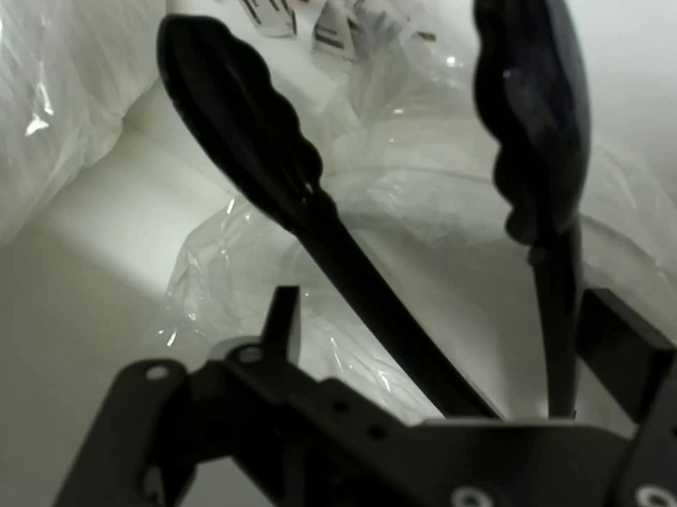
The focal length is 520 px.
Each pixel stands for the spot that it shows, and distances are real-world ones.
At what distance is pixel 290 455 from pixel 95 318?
0.240 meters

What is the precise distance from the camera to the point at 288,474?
0.099 m

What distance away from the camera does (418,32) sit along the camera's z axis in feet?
0.609

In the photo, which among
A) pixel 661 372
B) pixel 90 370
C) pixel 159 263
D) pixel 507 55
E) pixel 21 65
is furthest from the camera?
pixel 159 263

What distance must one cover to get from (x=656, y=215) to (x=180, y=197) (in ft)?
0.864

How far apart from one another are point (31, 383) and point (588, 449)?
289 mm

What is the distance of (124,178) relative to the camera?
0.326 meters

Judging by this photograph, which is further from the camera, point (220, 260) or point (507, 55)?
point (220, 260)

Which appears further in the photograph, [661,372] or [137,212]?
[137,212]

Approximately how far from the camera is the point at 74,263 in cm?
30.2

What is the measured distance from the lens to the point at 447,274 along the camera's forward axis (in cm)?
20.8

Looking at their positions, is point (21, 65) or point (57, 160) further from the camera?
point (57, 160)

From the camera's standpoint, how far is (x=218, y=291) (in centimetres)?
25.4

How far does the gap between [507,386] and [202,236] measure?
163 millimetres

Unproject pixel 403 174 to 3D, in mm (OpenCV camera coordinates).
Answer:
(24, -29, 191)

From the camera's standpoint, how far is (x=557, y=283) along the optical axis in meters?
0.150

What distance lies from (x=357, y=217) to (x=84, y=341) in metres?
0.189

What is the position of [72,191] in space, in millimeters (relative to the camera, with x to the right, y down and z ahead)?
(-161, -37, 313)

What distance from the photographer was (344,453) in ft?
0.265

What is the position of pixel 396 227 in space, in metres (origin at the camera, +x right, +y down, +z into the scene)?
(0.022, -0.010, 0.196)

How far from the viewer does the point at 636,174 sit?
0.190 m

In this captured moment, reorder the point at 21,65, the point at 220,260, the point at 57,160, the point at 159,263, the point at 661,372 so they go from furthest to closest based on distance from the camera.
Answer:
the point at 159,263, the point at 220,260, the point at 57,160, the point at 21,65, the point at 661,372

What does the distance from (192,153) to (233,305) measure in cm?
12.5
